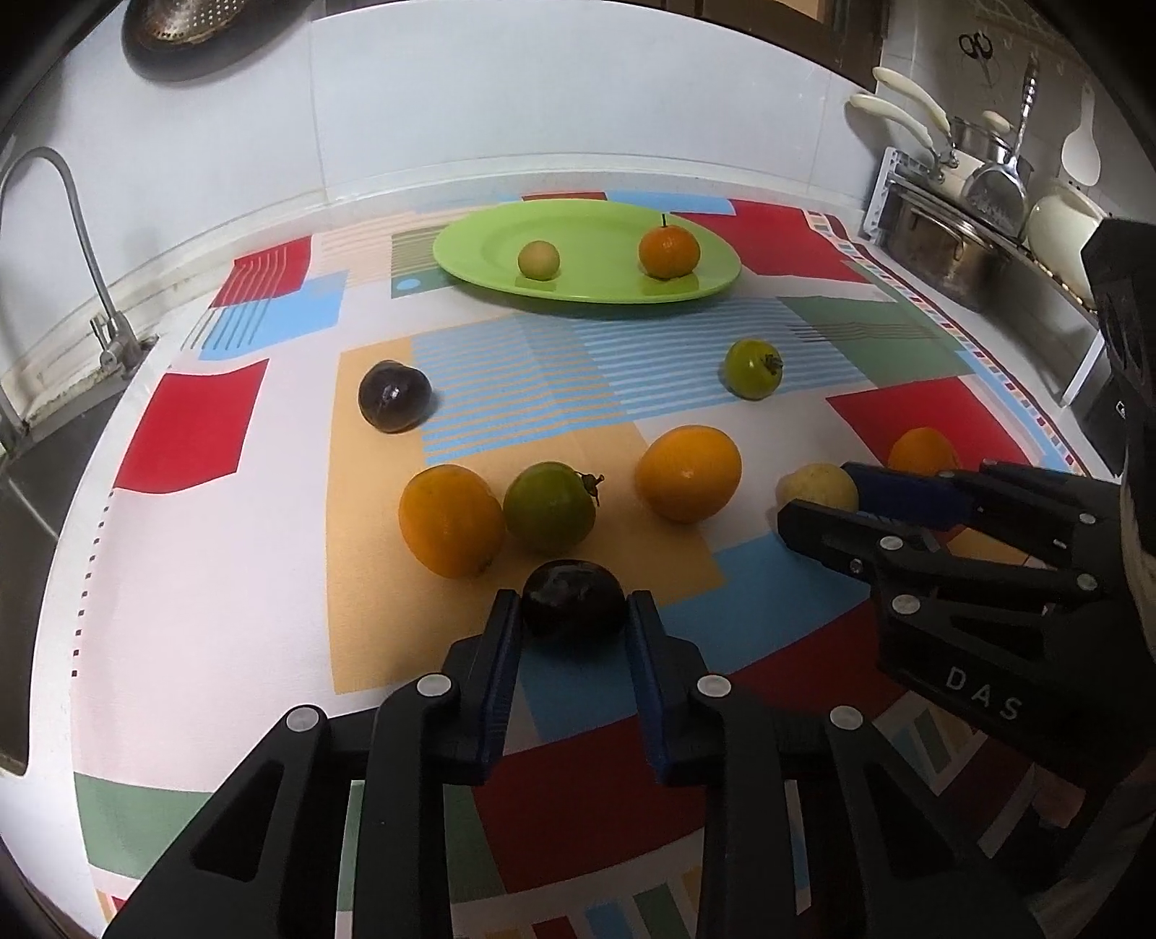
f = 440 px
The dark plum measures three centimetres across.
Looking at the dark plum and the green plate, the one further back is the green plate.
